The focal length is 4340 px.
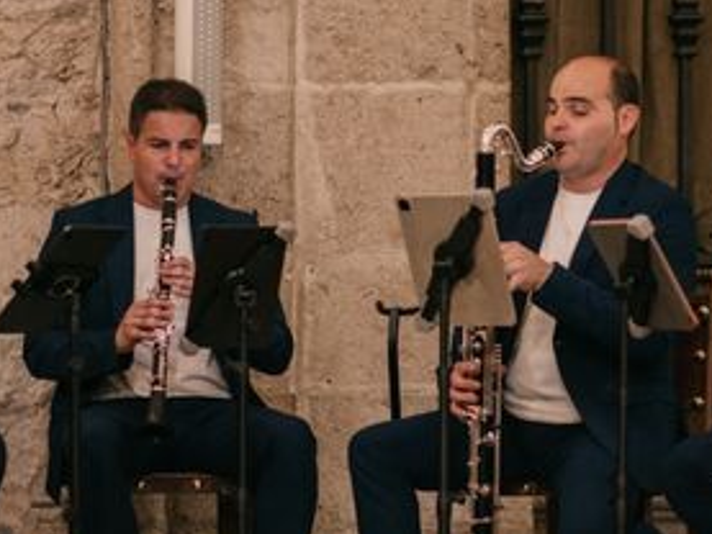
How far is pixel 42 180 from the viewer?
33.2 feet

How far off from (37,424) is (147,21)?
975 millimetres

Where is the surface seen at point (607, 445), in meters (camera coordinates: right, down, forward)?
(0.53, 0.37, 9.08)

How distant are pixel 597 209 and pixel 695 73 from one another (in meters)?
1.78

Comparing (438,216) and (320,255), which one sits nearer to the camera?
(438,216)

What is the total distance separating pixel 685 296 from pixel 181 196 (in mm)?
1418

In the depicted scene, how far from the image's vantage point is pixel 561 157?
9.32 metres

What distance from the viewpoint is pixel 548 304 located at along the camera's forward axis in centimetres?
889

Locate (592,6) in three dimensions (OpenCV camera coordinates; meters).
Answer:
(0.59, -0.65, 10.87)

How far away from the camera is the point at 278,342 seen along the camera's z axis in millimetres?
9363

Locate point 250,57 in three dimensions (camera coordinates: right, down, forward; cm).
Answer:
(-25, -49, 1021)

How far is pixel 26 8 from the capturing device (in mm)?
10092

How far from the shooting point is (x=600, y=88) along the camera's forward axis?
927 centimetres

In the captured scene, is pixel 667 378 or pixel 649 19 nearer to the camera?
pixel 667 378

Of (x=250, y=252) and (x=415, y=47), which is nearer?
(x=250, y=252)

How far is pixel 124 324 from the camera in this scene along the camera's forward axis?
906 cm

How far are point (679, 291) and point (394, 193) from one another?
1.94 meters

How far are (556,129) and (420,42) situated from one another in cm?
103

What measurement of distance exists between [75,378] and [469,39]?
2.15m

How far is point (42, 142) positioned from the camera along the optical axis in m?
10.1

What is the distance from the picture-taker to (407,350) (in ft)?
33.6
